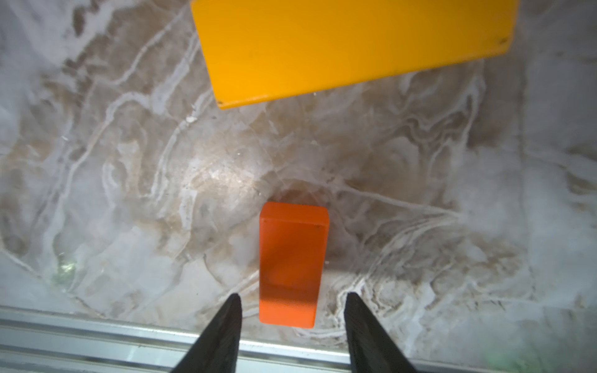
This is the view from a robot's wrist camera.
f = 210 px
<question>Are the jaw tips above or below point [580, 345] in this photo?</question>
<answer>The jaw tips appear above point [580, 345] in the photo.</answer>
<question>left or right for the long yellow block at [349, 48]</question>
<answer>From what I can see, right.</answer>
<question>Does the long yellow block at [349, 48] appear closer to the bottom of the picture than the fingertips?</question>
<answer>No.</answer>
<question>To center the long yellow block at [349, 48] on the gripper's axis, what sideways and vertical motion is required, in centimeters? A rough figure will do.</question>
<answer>Shift 2 cm to the right and 9 cm up.</answer>
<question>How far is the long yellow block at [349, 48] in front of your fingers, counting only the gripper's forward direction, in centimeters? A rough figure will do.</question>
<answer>Approx. 1 cm.</answer>
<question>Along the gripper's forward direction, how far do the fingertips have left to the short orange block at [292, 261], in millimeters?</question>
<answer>Approximately 6 mm.</answer>
